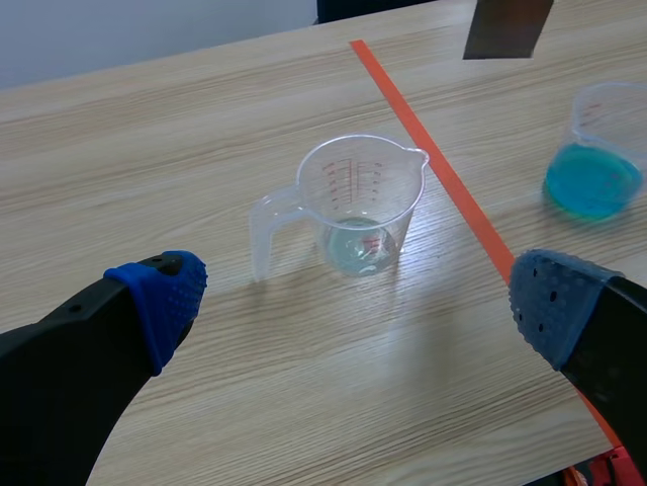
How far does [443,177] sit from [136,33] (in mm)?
798

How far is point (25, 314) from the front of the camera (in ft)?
1.120

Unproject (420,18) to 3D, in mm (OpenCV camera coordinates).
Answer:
(136, -339, 574)

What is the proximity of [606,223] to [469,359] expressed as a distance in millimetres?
194

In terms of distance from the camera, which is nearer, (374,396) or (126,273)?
(126,273)

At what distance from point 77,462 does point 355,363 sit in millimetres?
249

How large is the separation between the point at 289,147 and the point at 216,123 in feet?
0.328

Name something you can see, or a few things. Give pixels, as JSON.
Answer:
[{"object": "clear measuring cup", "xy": [360, 208]}]

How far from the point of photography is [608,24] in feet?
1.771

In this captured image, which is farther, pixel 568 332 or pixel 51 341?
pixel 568 332

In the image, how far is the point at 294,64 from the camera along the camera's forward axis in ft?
1.721

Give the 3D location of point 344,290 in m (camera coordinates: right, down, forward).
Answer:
(0.015, 0.033, 0.341)

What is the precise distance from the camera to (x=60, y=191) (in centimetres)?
41.7

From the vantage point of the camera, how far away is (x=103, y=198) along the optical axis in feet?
1.344

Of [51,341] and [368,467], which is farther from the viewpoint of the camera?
[368,467]

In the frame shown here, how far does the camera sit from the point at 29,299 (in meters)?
0.349

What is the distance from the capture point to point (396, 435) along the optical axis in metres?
0.278

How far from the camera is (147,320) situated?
8.8cm
